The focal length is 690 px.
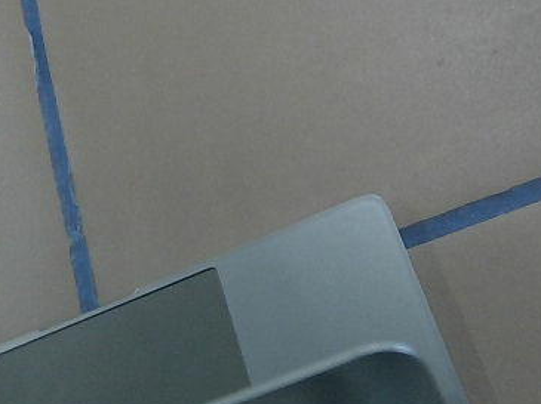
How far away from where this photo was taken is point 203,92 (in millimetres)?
362

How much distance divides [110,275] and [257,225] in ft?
0.26

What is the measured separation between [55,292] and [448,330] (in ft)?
0.65

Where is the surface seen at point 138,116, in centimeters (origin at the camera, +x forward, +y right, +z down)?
(37.0, -7.0, -4.6)

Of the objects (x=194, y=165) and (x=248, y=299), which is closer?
(x=248, y=299)

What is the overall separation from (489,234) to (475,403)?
7.2 centimetres

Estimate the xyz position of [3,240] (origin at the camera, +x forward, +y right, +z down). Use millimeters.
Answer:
(373, -142, 21)

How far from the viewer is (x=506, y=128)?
1.012 feet

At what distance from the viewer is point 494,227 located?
0.975 feet

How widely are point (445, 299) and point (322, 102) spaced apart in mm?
114

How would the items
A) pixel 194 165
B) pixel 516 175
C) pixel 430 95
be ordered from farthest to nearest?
pixel 194 165, pixel 430 95, pixel 516 175

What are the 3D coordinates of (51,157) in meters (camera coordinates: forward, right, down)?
(0.379, -0.119, -0.024)

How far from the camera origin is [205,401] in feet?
1.00

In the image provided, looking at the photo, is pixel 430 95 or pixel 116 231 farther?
pixel 116 231

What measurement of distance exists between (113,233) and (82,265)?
2.3 cm

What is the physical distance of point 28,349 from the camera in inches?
13.34

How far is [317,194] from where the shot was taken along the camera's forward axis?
327 millimetres

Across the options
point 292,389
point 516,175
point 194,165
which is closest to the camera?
point 292,389

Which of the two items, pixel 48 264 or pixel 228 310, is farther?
pixel 48 264

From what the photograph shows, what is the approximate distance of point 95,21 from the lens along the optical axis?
39.8 cm

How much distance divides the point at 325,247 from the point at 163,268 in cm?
8.4

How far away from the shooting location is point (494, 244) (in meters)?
0.29

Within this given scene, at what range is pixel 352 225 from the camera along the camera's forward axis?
12.10 inches
